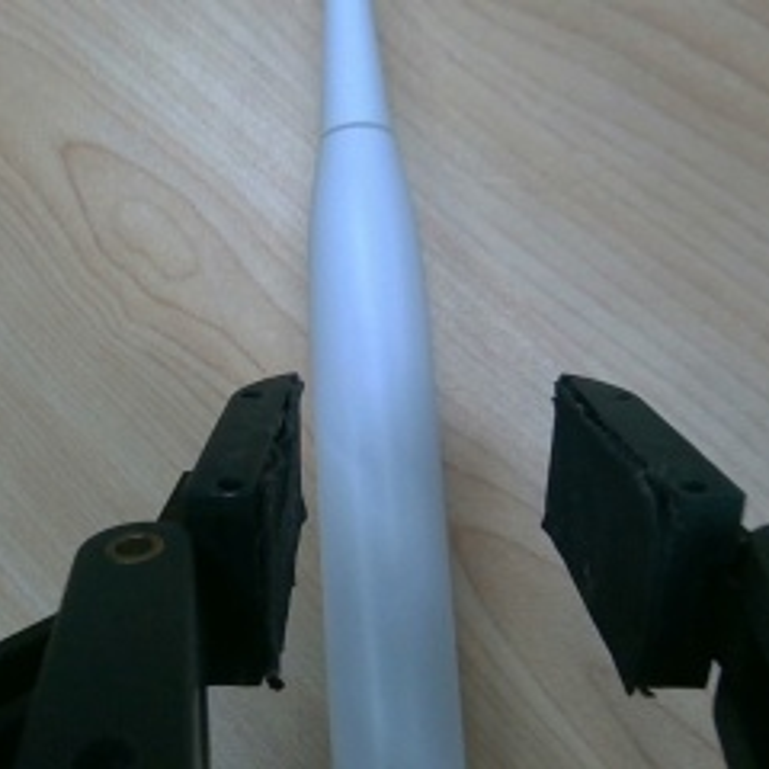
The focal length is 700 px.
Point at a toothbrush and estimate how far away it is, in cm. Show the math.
Location: (379, 472)
Endpoints: (316, 390), (431, 381)
Size in the image = √((431 − 316)² + (390 − 381)²) = 115 px
Real size ≈ 2.3 cm
Distance = focal length × real size / size in the image = 700 × 2.3 / 115 = 14.0 cm
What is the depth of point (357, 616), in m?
0.129
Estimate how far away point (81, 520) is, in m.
0.153
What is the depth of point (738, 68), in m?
0.157
